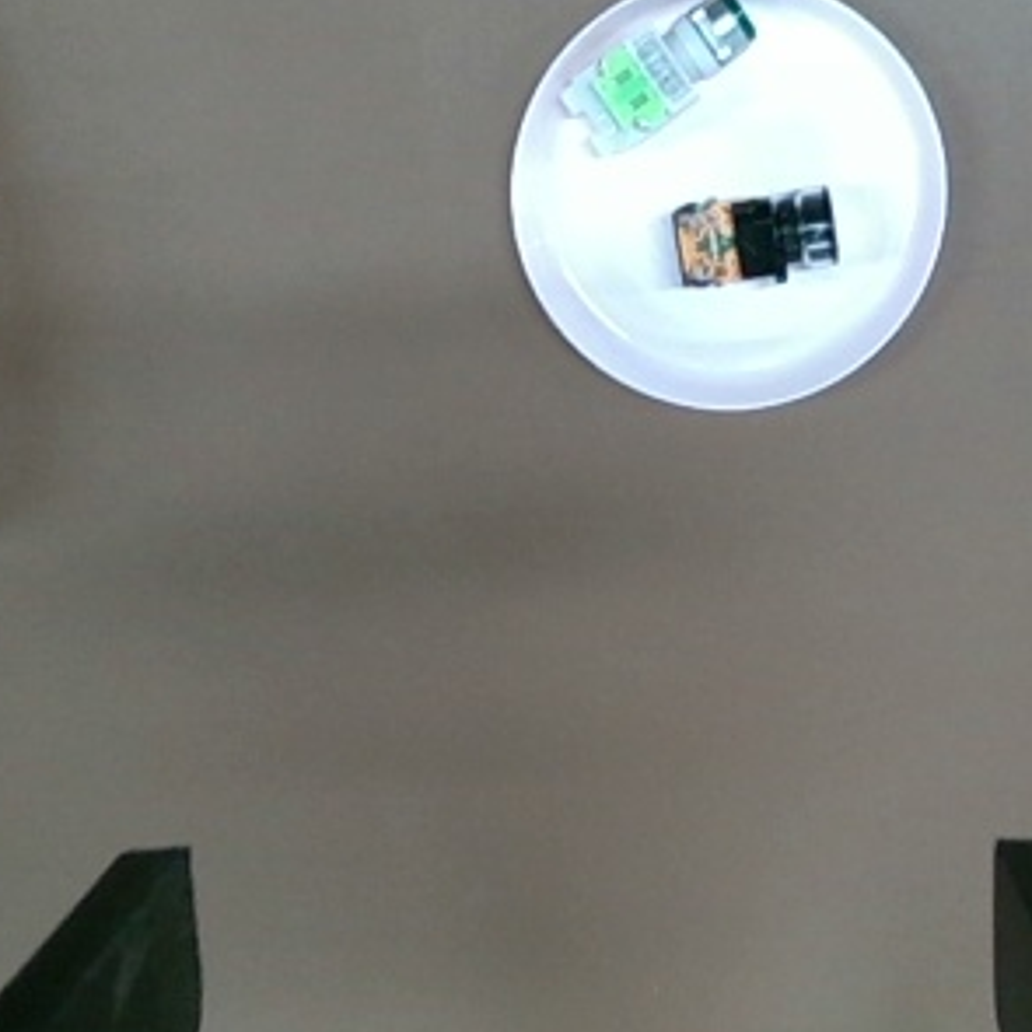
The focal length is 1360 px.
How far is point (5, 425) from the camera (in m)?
0.627
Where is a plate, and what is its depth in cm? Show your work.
Pixel: (820, 106)
Edge pixels: (512, 192), (946, 192)
Apparent size = 946 - 512 = 434 px
True size: about 18.5 cm
Distance = focal length * true size / apparent size = 1360 * 18.5 / 434 = 58.0 cm
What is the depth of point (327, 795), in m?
0.655
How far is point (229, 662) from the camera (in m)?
0.644
